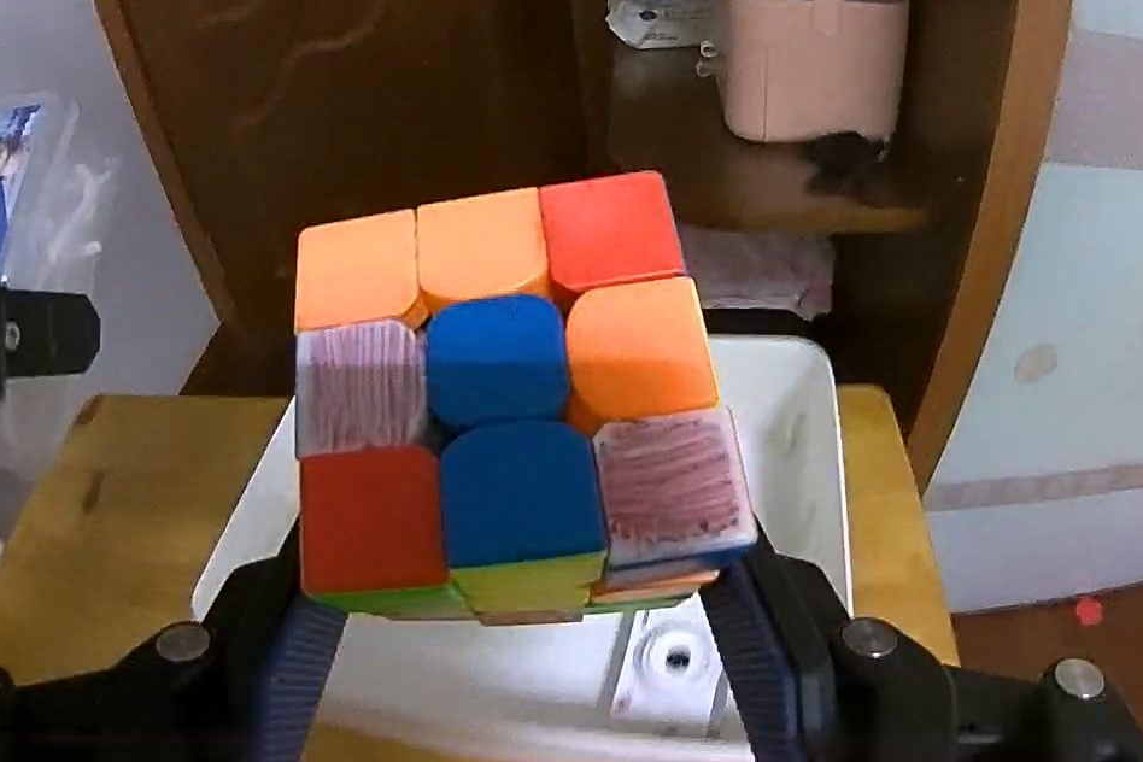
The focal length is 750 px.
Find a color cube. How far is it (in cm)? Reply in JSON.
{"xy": [514, 432], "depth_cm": 8.4}
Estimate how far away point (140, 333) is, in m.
1.277
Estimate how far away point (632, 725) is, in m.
0.324
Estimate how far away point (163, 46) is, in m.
1.154
